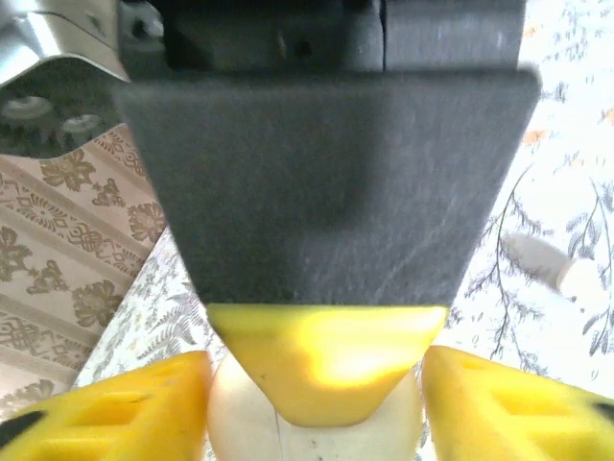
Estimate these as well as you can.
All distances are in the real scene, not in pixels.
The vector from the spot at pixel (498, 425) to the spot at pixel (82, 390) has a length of 2.9 inches.
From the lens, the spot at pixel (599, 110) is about 9.8 inches away.
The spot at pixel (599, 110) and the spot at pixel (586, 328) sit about 6.1 inches from each other.
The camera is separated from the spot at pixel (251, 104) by 1.6 inches.
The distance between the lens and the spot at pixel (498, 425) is 2.2 inches.
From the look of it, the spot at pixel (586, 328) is 7.2 inches from the camera.
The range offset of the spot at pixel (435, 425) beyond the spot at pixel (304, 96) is 1.6 inches.
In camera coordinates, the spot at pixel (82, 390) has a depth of 2.7 inches.
